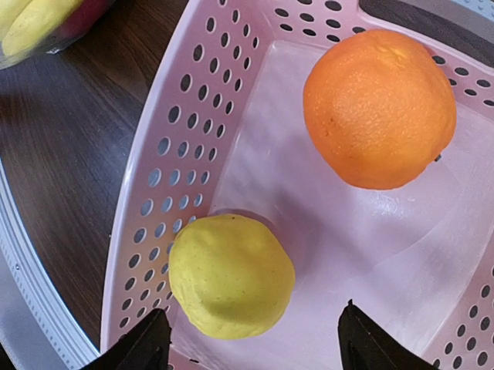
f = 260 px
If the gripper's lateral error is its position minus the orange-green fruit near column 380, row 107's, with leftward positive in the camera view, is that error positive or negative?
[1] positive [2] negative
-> 1
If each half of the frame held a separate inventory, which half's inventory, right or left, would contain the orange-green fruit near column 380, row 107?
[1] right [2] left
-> 1
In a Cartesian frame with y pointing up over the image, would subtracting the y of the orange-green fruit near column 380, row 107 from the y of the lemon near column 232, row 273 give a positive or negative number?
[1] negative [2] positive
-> 1
